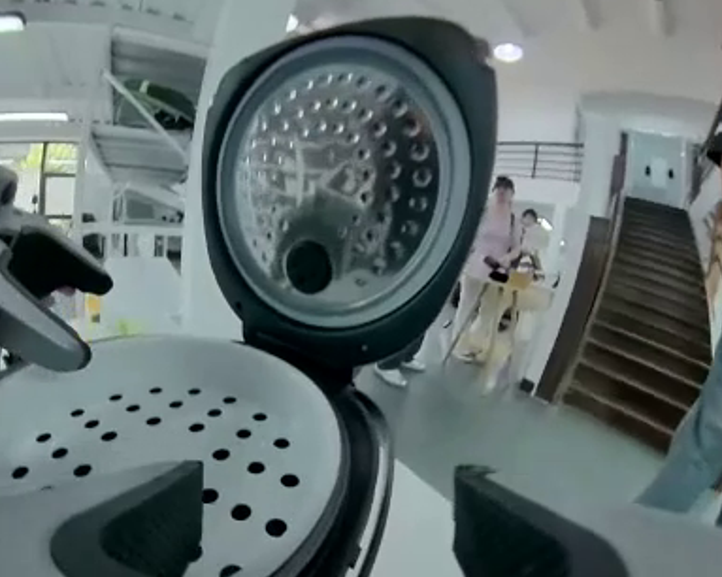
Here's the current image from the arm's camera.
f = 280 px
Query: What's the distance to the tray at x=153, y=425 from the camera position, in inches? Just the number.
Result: 5.1
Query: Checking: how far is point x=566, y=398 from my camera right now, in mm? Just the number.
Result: 1789
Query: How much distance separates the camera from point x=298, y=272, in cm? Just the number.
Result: 24.0
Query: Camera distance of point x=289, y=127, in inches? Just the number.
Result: 8.8
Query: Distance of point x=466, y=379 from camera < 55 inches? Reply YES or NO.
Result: NO
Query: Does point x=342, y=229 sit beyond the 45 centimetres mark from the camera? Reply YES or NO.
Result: NO
